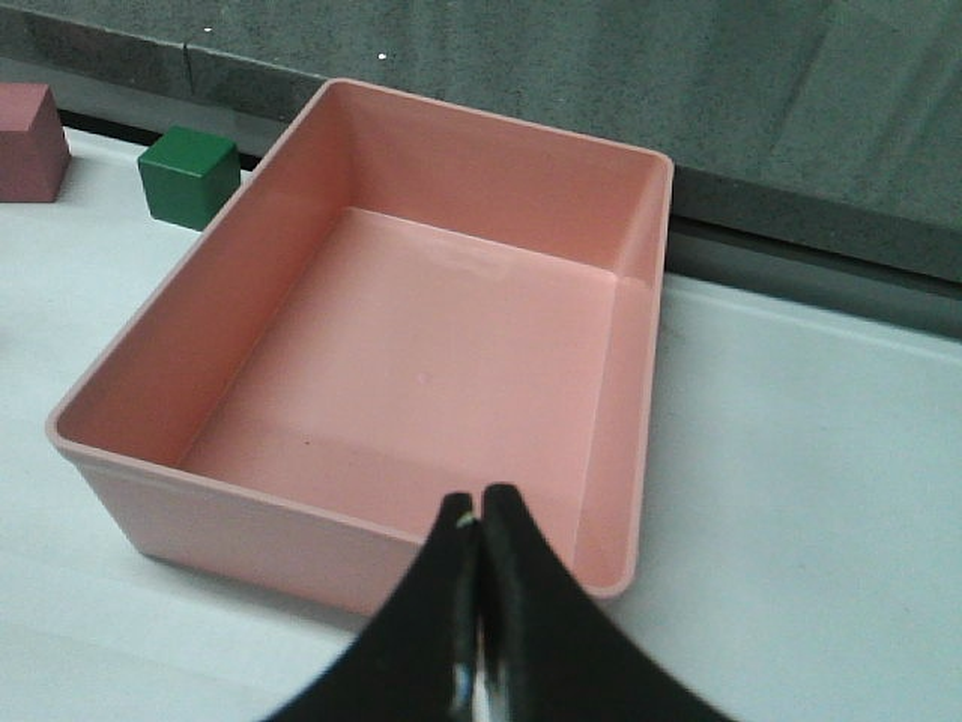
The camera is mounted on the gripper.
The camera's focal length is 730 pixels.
(1) What's the pink bin @ x=412, y=316's width? Roughly is fine. Say it as you would aloud.
Solution: Two hundred thirty-seven millimetres
